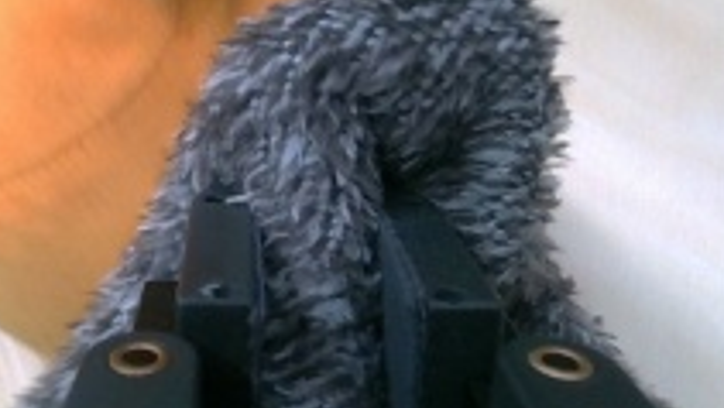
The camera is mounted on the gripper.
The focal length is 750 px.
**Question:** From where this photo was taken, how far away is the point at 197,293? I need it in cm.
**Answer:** 7.1 centimetres

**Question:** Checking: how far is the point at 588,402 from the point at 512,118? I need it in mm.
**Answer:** 41 millimetres

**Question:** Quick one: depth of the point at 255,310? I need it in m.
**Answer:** 0.071 metres

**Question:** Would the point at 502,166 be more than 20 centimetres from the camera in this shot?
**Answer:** no

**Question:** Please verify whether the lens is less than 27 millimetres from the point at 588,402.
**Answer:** no

